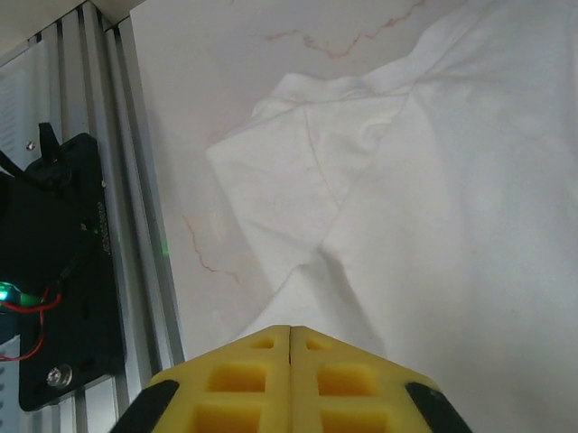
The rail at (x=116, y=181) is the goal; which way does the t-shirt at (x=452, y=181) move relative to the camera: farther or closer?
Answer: Farther.
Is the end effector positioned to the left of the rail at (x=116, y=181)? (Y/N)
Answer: N.
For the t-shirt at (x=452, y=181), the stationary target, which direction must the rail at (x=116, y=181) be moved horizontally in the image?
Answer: Right.
